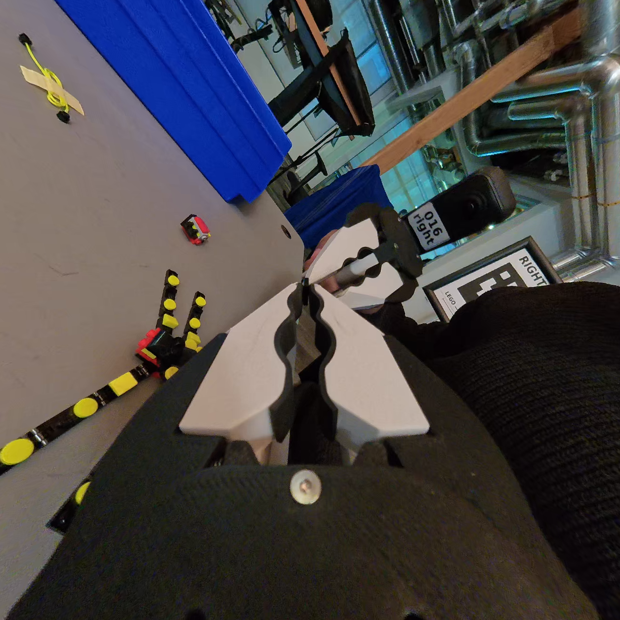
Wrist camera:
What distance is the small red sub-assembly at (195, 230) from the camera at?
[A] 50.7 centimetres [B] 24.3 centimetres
B
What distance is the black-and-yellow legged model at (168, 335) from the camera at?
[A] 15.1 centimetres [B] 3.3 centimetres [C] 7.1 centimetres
A
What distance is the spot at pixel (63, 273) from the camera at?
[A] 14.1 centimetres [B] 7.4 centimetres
A
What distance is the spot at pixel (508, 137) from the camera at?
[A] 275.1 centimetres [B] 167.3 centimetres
A
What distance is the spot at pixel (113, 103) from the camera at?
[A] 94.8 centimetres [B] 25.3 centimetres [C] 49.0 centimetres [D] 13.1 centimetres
B
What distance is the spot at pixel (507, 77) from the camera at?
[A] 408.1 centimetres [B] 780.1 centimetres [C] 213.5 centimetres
C
